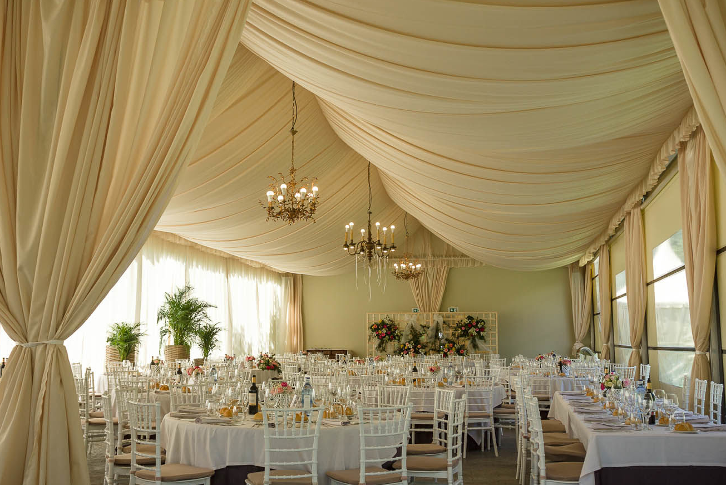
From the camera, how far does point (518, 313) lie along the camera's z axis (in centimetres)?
1966

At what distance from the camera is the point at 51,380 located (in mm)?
3917

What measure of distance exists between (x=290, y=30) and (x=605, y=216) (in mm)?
8662

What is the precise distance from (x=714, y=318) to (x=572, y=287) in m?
12.0

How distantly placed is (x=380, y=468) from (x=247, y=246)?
9.90 m

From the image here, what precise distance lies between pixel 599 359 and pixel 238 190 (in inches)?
342

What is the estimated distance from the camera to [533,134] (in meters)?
6.07

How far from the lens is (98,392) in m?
13.1

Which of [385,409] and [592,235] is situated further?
[592,235]

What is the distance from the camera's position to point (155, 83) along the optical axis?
4009 millimetres

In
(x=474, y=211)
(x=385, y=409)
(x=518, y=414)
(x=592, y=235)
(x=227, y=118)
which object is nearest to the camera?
(x=385, y=409)

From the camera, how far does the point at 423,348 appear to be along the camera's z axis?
18.8 m

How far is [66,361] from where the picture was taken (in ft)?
13.2

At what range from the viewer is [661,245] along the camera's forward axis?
32.5 feet

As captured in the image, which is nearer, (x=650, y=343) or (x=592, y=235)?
(x=650, y=343)

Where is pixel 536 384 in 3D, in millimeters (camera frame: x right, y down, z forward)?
(2721, 2217, 10530)

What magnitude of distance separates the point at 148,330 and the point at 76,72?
1144cm

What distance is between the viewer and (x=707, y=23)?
3.10m

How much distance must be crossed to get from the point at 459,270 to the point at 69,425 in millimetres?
16943

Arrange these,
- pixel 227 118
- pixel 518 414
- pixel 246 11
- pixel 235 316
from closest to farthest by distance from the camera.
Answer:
pixel 246 11
pixel 518 414
pixel 227 118
pixel 235 316

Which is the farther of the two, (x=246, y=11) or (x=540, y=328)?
(x=540, y=328)

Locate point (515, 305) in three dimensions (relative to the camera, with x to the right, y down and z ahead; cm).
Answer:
(450, 186, 1974)

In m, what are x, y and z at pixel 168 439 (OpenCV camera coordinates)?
(-1.56, 1.57, 5.40)
